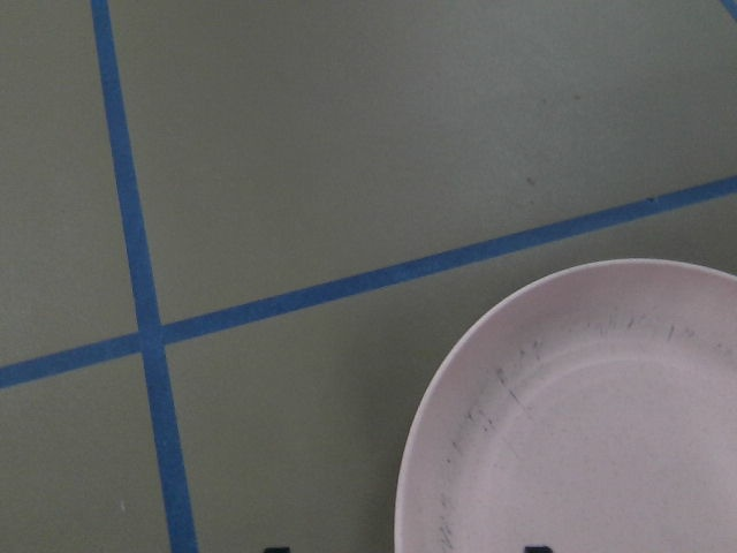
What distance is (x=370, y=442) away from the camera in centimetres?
23.0

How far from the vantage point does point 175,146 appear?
28.4 centimetres

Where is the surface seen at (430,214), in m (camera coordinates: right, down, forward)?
(0.031, -0.033, 0.277)

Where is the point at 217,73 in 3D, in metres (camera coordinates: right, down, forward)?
(-0.087, -0.118, 0.306)

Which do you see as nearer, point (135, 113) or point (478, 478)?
point (478, 478)

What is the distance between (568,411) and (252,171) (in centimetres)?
19.3

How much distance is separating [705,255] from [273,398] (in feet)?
0.75

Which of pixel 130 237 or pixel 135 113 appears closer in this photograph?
pixel 130 237

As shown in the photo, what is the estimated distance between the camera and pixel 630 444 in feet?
0.75

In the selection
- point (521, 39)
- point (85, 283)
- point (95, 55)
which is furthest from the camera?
point (521, 39)

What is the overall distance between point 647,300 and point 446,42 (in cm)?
19.2

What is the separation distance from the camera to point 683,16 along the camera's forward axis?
1.142 feet

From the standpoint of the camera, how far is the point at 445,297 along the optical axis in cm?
25.8

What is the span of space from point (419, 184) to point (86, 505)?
210mm

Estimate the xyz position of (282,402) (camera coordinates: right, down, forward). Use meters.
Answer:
(-0.038, 0.054, 0.234)

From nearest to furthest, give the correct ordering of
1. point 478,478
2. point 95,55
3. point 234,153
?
point 478,478, point 234,153, point 95,55

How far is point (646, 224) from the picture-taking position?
0.28m

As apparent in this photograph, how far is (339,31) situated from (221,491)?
26.2cm

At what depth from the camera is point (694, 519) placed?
0.22 meters

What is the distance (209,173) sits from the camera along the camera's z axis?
27.9cm

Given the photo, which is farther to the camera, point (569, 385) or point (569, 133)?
point (569, 133)

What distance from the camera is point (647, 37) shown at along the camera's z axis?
0.34 m

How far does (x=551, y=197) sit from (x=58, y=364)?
252 millimetres
